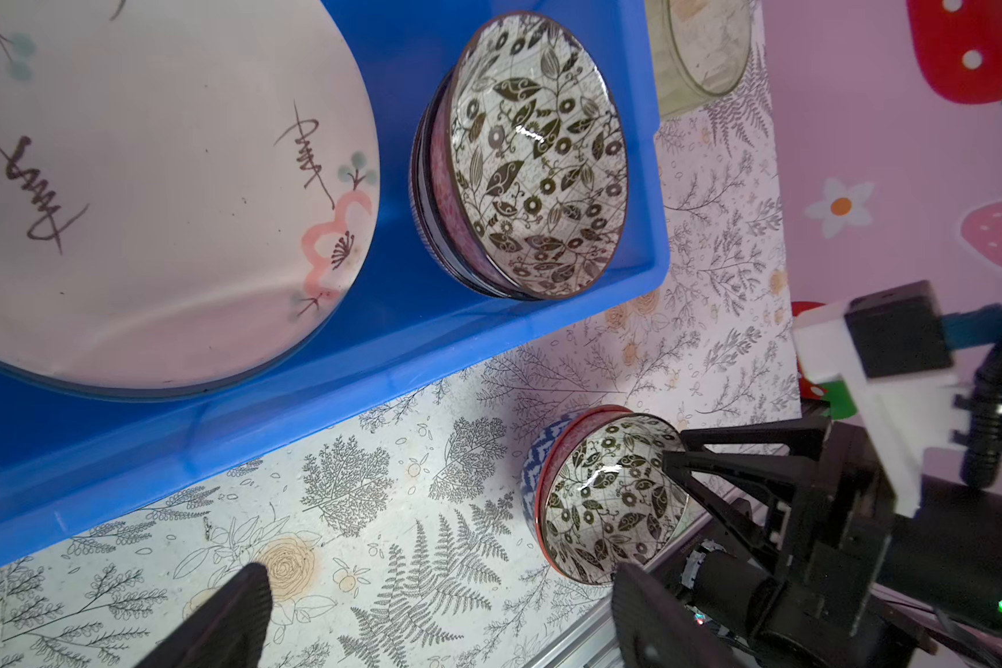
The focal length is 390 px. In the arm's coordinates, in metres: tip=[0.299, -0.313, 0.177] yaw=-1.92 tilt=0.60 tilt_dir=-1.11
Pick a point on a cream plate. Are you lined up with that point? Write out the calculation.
Cream plate: at (146, 210)
Spot straight below the gripper: (326, 437)
Gap right in the picture ≈ -0.081 m
Gap up in the picture ≈ 0.112 m
Picture right, in the arm's axes = (cos(yaw), sin(yaw)) = (cos(-1.92), sin(-1.92)) = (-0.342, -0.940)
Picture up, in the arm's axes = (-sin(yaw), cos(yaw)) = (0.940, -0.342)
Move = gap right * picture right + gap up * picture up = -0.081 * (-0.342, -0.940) + 0.112 * (0.940, -0.342) = (0.133, 0.038) m
Goal = tip + move = (0.299, -0.313) + (0.133, 0.038) = (0.432, -0.275) m
Distance to move = sqrt(0.133^2 + 0.038^2) = 0.138 m
Lined up (within 0.02 m)? 0.138 >= 0.02, so no
